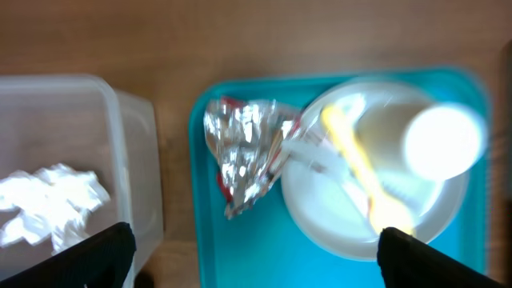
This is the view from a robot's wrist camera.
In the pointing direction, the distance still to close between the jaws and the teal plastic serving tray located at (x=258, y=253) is 14 centimetres.
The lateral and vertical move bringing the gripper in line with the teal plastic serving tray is 0 centimetres to the right and 17 centimetres down.
